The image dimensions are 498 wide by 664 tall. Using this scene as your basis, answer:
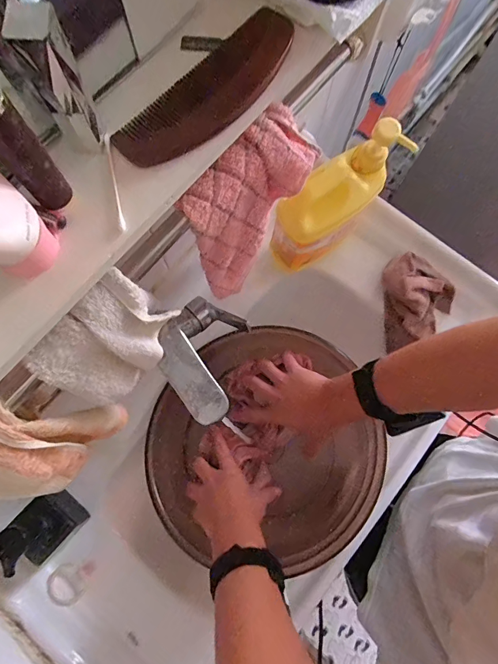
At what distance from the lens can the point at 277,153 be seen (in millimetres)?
350

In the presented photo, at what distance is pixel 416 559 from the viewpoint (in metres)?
0.48

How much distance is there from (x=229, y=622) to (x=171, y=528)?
0.655 ft

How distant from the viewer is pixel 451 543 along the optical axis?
0.42 m

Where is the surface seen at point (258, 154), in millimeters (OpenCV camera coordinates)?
(8, -156, 344)

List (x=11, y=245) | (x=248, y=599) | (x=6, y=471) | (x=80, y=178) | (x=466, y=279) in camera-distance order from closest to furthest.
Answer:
1. (x=11, y=245)
2. (x=80, y=178)
3. (x=6, y=471)
4. (x=248, y=599)
5. (x=466, y=279)

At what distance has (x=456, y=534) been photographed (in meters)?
0.42

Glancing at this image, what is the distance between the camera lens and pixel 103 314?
307 millimetres

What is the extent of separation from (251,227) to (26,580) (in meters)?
0.55

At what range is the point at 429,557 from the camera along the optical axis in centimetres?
45.9

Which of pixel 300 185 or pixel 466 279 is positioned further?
pixel 466 279

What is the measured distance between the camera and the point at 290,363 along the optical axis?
0.58 m

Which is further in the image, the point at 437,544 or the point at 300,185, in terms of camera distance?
the point at 437,544

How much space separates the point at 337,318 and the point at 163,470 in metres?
0.39

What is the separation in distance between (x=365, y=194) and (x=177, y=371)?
0.32 meters

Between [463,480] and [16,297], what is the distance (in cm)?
52.4

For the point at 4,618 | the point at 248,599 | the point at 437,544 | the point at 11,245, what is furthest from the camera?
the point at 4,618

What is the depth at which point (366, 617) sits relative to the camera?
1.727 feet

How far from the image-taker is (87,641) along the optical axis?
1.693 feet

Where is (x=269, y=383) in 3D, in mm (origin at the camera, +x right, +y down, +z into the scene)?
(30, 77, 583)

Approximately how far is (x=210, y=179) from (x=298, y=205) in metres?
0.16

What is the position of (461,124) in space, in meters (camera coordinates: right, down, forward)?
(0.494, -0.483, 0.914)

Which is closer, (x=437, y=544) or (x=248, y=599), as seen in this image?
(x=248, y=599)
